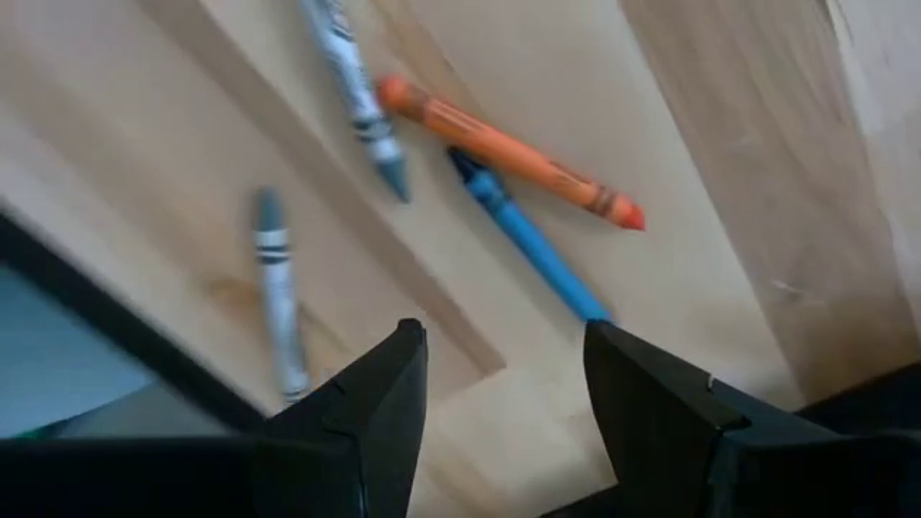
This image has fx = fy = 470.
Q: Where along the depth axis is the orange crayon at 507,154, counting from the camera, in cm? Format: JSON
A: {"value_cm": 13.2}
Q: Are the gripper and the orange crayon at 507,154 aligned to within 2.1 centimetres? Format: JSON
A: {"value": false}
